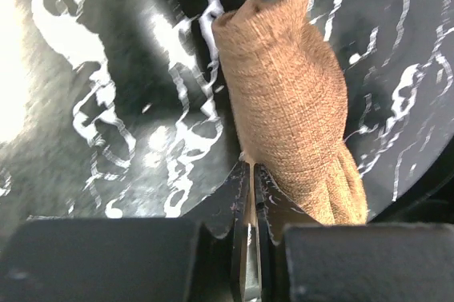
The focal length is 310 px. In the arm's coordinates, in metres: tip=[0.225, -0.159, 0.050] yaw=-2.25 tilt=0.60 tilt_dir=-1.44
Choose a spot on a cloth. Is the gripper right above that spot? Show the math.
Cloth: pixel (283, 75)
Where the gripper would land: (246, 162)
Offset right in the image ≈ 0.009 m
Offset up in the image ≈ 0.047 m
Image right, in the arm's axes = (cos(yaw), sin(yaw)) = (cos(-2.25), sin(-2.25)) = (-0.628, -0.778)
Image up, in the arm's axes = (-sin(yaw), cos(yaw)) = (0.778, -0.628)
Move = offset right · image right + offset up · image up = 0.009 · (-0.628, -0.778) + 0.047 · (0.778, -0.628) = (0.031, -0.037) m
Target = tip + move = (0.225, -0.159) + (0.031, -0.037) = (0.256, -0.196) m
Distance to move = √(0.031² + (-0.037)²) = 0.048 m
Lined up (within 0.02 m)? 0.048 ≥ 0.02, so no
